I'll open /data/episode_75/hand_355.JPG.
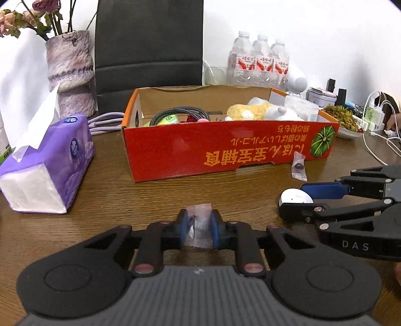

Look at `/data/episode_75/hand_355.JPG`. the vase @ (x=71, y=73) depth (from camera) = 13 in
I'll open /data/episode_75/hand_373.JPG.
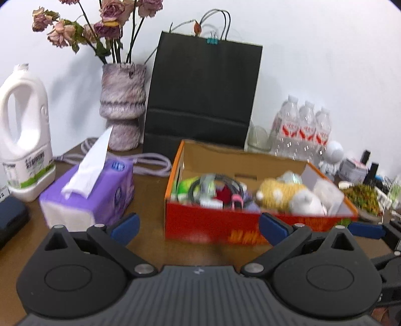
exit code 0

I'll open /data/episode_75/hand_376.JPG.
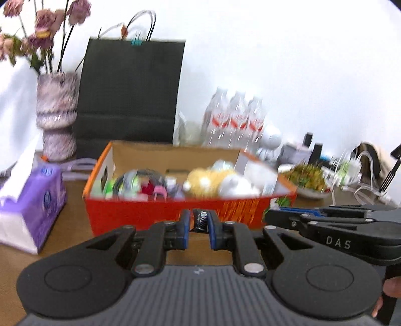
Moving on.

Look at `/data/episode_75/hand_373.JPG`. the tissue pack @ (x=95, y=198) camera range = 8 in
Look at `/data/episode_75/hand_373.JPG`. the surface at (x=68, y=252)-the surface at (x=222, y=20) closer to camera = the surface at (x=68, y=252)
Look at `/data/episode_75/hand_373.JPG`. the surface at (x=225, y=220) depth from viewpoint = 9 in
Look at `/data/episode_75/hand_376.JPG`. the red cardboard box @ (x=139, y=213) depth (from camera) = 9 in
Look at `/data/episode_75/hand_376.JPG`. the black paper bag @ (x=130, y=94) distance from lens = 16 in
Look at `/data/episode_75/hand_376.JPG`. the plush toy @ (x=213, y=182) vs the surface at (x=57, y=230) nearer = the surface at (x=57, y=230)
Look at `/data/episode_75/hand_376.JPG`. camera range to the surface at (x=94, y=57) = 13 in
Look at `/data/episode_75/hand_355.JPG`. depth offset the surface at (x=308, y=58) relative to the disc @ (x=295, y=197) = 13 in
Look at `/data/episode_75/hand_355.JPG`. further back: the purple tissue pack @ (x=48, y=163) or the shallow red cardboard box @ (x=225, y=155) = the shallow red cardboard box
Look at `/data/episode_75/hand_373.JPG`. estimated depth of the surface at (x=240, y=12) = 16 in
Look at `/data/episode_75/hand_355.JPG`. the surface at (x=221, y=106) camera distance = 17 in
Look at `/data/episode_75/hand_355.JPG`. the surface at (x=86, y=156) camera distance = 9 in
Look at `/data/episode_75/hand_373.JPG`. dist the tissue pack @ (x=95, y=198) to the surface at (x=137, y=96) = 13 in
